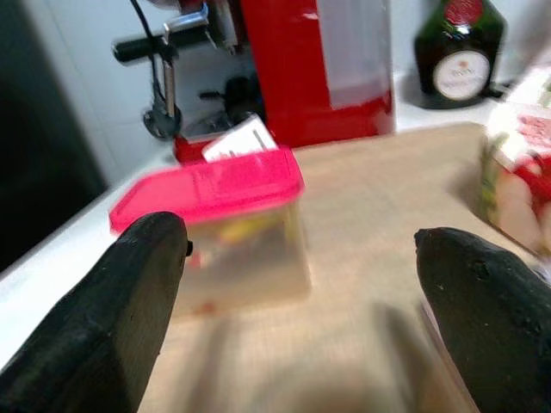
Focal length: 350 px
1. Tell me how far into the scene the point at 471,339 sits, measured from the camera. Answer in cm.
7.5 cm.
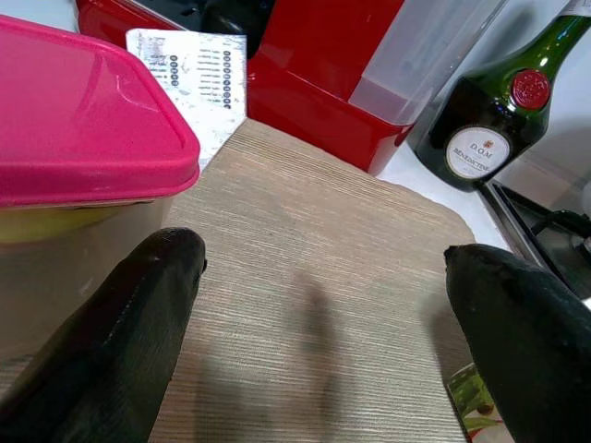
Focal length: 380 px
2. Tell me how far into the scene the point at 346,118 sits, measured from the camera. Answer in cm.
25.7 cm.
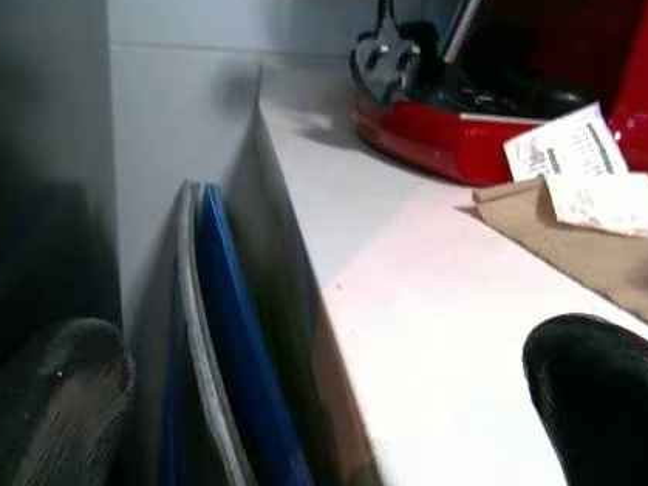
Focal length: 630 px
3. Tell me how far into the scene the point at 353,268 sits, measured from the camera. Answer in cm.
28.4 cm.
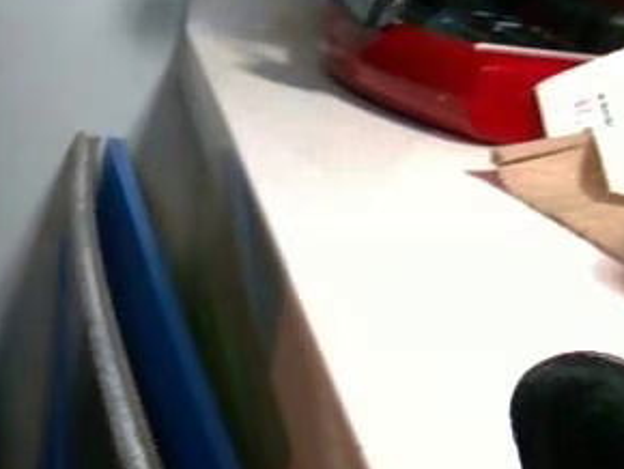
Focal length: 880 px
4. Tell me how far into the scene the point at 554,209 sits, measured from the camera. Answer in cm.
35.4 cm.
